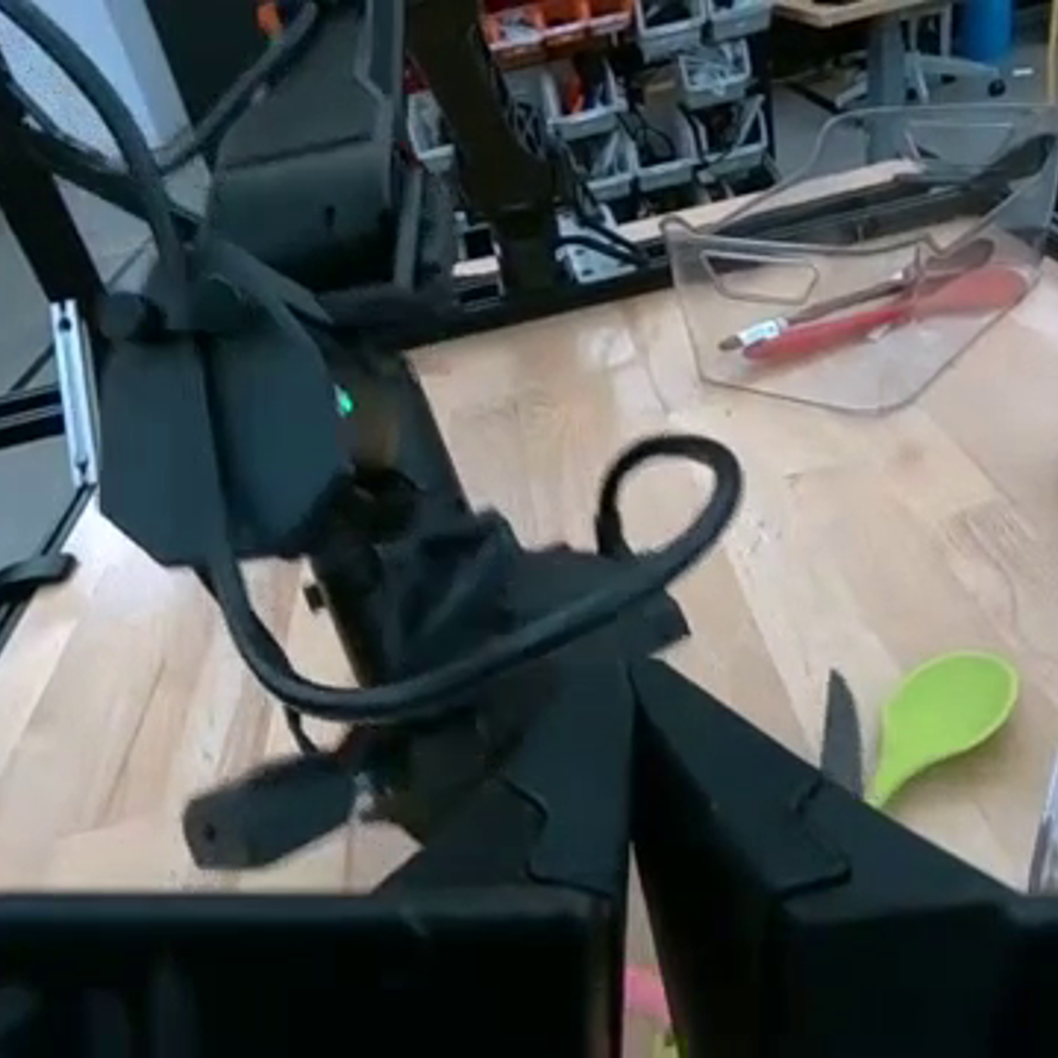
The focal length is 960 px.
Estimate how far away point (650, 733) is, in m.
0.086
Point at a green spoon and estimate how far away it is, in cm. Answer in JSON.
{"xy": [950, 706], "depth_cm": 36.1}
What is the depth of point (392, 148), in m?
0.303
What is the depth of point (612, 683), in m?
0.097
